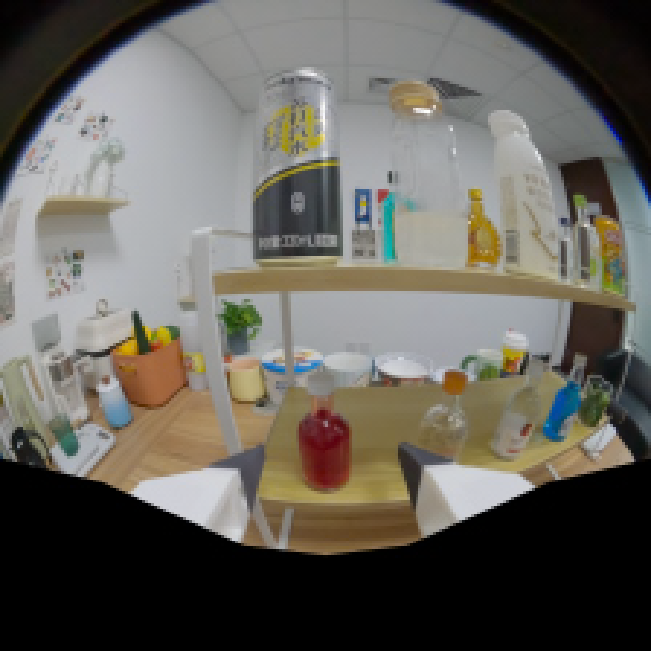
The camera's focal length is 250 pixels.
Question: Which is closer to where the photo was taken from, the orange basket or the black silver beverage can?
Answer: That would be the black silver beverage can.

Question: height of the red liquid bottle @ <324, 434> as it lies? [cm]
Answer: It stands 9.9 centimetres high.

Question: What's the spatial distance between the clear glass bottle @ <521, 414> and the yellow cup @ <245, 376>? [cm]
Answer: Roughly 54.0 centimetres in a straight line.

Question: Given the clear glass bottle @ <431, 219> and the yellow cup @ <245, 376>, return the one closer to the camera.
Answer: The clear glass bottle.

